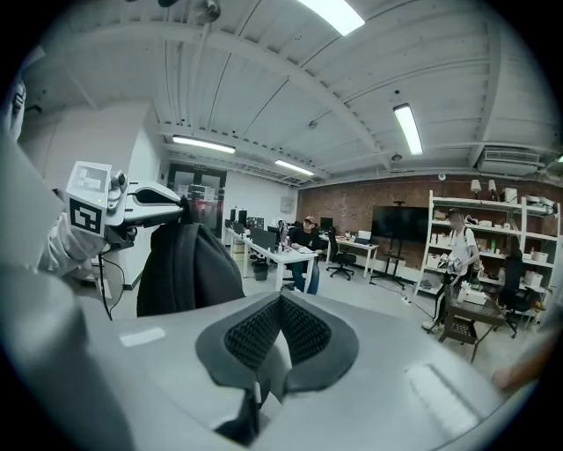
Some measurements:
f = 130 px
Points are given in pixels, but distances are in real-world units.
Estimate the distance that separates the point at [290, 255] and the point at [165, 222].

Approx. 1.50 m

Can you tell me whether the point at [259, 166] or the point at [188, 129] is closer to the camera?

The point at [188, 129]

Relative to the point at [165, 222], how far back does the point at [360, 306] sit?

Approx. 1.51 m

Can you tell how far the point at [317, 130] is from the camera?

Approx. 2.10 m

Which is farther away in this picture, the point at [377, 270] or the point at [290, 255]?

The point at [377, 270]

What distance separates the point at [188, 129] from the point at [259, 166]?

Approx. 2.09 m

